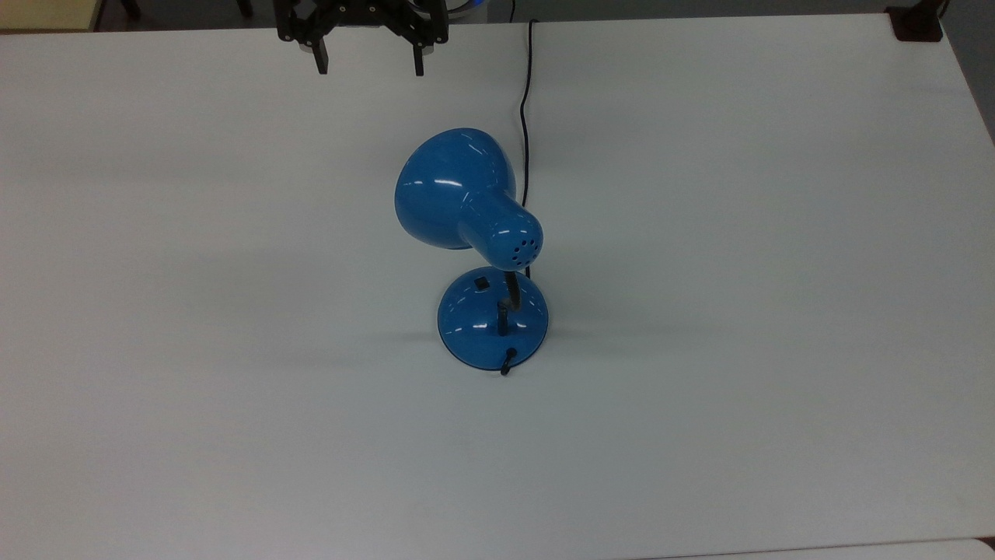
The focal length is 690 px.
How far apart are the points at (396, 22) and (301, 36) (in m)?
0.094
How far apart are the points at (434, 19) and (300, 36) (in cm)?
12.7
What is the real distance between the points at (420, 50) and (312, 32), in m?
0.098
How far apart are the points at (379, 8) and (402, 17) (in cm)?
3.3
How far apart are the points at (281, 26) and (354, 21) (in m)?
0.065
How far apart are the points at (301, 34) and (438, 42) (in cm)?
12.3
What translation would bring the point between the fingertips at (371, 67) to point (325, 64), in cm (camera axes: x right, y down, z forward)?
-4.3, -0.1, -0.6
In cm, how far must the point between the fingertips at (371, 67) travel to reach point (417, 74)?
4.8
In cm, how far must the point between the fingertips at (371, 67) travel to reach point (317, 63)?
5.1
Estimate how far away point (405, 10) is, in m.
0.619
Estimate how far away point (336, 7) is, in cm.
58.5
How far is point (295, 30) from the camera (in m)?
0.624
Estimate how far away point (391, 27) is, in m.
0.608
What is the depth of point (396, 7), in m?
0.597
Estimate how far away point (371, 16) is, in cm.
59.4
